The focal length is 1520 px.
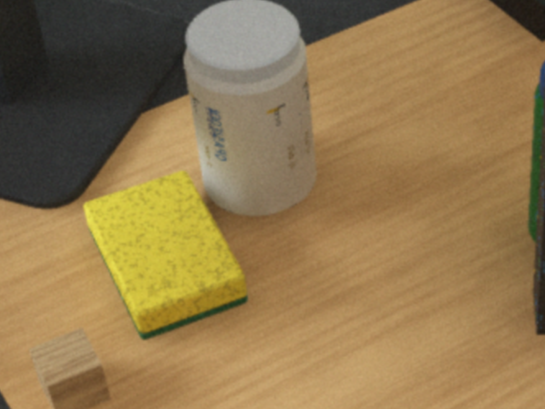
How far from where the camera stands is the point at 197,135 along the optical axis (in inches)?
40.99

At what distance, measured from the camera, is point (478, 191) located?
1.067m

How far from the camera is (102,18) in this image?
1224 millimetres

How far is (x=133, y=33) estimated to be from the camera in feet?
3.963

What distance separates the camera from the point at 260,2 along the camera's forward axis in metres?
1.017

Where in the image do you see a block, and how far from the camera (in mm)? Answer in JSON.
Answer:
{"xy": [69, 373], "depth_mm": 938}

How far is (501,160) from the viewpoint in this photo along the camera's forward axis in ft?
3.569
